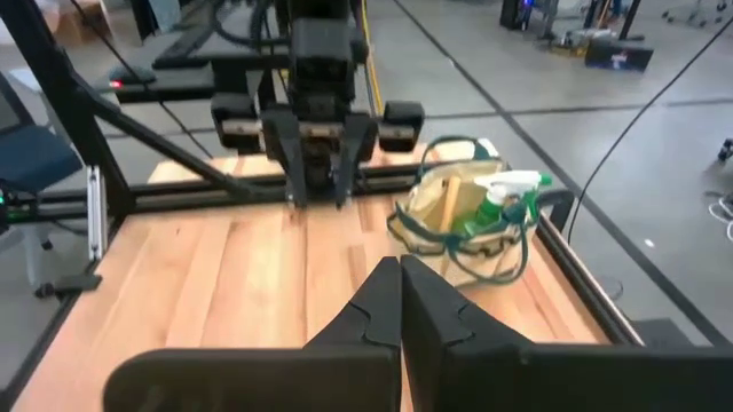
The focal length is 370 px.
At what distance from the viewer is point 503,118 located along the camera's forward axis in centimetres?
289.1

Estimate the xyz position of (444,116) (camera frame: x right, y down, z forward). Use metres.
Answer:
(0.649, -0.732, 2.940)

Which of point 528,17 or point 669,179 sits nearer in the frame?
point 669,179

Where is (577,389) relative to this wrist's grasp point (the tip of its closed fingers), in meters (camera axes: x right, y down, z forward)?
(0.010, -0.001, -0.074)

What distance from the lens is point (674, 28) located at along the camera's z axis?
4691 millimetres

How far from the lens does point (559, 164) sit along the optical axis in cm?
236.8

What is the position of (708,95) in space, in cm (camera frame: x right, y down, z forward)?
(295.5, -96.6, 314.5)

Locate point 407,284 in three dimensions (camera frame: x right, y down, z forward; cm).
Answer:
(1.0, 1.7, 8.5)

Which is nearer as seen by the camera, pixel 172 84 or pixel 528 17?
pixel 172 84

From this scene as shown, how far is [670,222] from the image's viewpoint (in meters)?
1.928

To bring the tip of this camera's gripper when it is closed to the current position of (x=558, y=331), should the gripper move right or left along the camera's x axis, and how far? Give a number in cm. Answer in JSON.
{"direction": "right", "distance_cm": 24.7}

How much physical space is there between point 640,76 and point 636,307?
9.993ft

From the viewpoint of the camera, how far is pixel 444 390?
6.4cm

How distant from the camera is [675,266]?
5.548 ft

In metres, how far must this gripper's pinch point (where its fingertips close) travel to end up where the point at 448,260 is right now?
0.382

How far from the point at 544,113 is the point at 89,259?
3.133 m

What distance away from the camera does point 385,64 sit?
13.063 ft

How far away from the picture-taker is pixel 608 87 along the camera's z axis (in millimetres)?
3336

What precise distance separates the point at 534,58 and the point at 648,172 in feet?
7.265

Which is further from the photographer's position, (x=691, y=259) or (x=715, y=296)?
(x=691, y=259)

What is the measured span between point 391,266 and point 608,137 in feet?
10.209

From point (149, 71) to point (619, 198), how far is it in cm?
234.4

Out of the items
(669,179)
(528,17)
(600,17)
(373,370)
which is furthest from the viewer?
(528,17)

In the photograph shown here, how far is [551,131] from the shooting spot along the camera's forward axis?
2709 millimetres

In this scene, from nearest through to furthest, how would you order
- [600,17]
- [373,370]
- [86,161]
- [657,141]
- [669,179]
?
[373,370] → [86,161] → [669,179] → [657,141] → [600,17]

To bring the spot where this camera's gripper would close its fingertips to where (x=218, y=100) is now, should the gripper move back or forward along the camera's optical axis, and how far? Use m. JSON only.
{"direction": "forward", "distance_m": 0.198}

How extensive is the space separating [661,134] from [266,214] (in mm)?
3107
